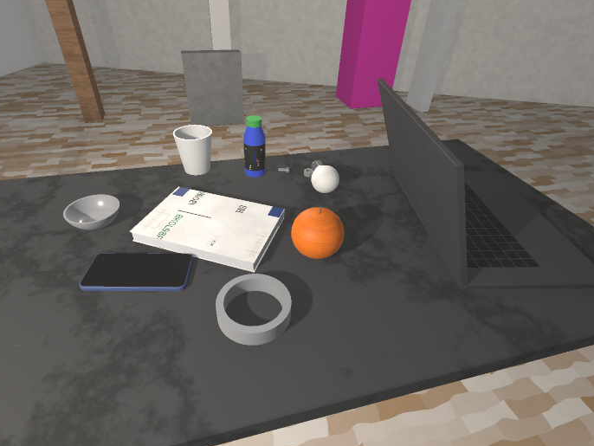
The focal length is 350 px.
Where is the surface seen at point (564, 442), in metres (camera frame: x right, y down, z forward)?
(0.711, 0.588, 0.954)

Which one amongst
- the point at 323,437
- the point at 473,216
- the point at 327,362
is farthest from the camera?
the point at 323,437

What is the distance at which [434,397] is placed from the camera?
102.9 cm

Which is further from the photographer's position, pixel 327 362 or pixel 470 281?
pixel 470 281

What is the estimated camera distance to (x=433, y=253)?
566 millimetres

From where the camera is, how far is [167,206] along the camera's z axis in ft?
1.952

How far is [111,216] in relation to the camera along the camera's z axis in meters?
0.553

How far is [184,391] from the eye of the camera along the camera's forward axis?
1.195 feet

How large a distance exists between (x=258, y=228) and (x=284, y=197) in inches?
5.12

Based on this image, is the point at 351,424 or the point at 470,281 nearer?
the point at 470,281

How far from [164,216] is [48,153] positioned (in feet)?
6.714

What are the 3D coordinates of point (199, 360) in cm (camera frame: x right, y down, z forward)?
(-11.2, 15.8, 39.3)

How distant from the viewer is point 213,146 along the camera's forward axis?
226.9 cm

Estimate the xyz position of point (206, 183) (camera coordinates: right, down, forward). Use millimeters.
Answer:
(-185, -81, 700)

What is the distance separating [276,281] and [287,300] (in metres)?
0.035

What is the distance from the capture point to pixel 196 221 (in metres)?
0.566

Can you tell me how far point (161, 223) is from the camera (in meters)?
0.558

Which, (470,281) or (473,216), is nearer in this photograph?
(470,281)

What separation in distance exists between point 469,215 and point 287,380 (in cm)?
45.0

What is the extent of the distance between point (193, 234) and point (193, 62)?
2088 millimetres

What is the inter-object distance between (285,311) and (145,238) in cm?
26.5

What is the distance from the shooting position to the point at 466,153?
0.870 m

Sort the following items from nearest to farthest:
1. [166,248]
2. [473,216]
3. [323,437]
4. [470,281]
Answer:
[470,281]
[166,248]
[473,216]
[323,437]
